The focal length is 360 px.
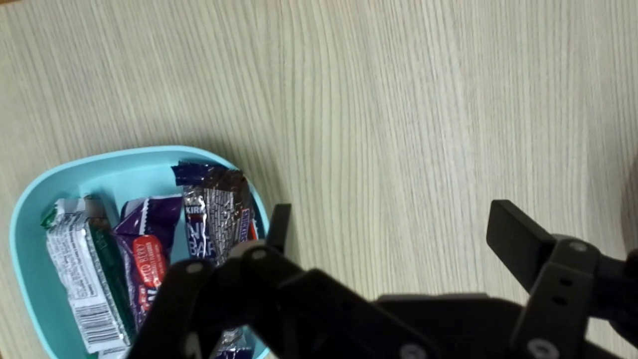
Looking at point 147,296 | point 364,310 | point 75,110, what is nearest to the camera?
point 364,310

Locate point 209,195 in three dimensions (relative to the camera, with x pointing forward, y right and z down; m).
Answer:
(0.241, -0.075, 0.013)

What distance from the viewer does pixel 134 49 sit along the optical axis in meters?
0.26

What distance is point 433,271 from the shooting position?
11.80 inches

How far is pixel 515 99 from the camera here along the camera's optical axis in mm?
275

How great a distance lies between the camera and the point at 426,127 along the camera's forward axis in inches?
10.94

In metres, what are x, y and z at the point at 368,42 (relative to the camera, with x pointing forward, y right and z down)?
(0.266, 0.034, -0.097)

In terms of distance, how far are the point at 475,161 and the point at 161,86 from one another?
24.5 cm

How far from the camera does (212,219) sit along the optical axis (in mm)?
244

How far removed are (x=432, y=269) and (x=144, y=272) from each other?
0.715 feet

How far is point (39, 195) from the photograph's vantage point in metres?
0.25

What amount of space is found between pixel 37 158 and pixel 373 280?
27.9 centimetres

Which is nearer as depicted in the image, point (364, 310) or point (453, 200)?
point (364, 310)

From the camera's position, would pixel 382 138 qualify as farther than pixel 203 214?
Yes

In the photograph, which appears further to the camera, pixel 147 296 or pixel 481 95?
pixel 481 95

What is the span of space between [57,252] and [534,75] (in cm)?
36.7

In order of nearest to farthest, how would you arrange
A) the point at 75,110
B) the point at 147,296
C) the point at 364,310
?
1. the point at 364,310
2. the point at 147,296
3. the point at 75,110

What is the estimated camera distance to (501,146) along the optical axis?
0.28 meters

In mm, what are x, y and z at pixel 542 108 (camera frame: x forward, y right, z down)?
(277, 167, -51)

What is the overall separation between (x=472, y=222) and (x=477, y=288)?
0.06m

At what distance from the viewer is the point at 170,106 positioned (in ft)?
0.89

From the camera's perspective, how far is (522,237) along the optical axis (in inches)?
5.17
